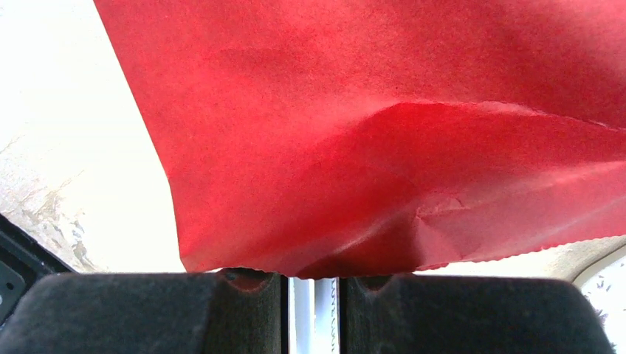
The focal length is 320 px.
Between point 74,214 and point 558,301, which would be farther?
point 74,214

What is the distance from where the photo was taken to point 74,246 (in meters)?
0.24

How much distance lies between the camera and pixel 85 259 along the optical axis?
0.799 feet

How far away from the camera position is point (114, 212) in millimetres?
228

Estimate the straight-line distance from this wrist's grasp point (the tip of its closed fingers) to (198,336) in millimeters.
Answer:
119

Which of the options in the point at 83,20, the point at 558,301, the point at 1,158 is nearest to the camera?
the point at 558,301

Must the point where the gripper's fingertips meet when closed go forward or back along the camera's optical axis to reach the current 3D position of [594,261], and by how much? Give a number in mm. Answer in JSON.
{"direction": "forward", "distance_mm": 47}

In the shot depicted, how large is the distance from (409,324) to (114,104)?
0.23 m

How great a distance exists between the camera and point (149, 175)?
216 millimetres

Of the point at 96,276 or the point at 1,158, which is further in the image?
the point at 1,158

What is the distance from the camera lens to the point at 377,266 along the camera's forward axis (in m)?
0.08

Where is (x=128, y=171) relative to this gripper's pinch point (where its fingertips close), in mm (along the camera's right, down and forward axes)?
(-129, -23, 68)

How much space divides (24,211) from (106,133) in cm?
10.1

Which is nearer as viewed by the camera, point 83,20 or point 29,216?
point 83,20

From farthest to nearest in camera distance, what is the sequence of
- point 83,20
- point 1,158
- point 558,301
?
point 1,158, point 83,20, point 558,301

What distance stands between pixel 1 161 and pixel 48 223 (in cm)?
5.3

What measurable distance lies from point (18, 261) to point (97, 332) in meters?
0.31

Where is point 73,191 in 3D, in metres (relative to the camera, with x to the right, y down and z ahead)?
(-0.177, 0.007, 0.227)

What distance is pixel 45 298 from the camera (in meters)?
0.03

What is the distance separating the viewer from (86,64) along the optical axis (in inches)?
7.83

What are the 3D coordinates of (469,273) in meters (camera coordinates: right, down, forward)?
(0.100, 0.061, 0.209)

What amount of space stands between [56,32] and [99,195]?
0.11 metres

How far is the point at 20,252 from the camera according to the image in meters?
0.25

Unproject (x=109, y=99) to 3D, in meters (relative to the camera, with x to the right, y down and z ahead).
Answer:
(-0.135, -0.053, 0.204)

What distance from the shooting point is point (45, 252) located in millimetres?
246

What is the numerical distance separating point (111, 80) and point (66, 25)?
40mm

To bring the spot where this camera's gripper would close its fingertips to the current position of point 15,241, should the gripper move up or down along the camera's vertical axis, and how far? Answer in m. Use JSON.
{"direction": "down", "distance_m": 0.031}
